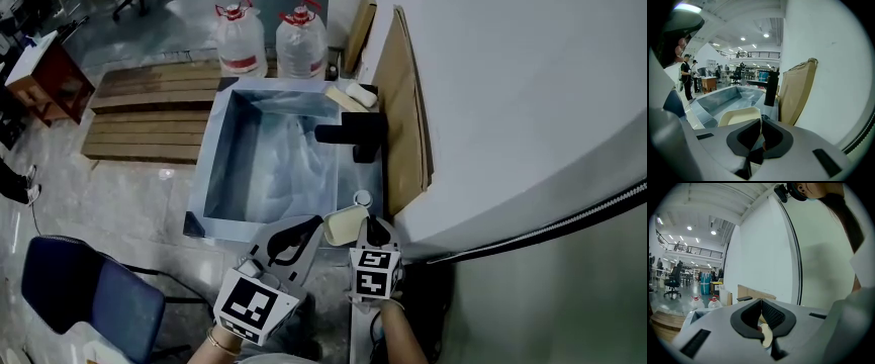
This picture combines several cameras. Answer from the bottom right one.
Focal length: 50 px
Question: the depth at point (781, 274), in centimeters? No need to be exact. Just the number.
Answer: 28

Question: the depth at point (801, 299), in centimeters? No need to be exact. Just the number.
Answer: 36

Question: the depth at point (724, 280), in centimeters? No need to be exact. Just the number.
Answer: 180

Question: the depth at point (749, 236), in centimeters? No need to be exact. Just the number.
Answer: 69

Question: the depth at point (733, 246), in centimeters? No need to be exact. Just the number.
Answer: 136

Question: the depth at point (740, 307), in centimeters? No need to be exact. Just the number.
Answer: 7

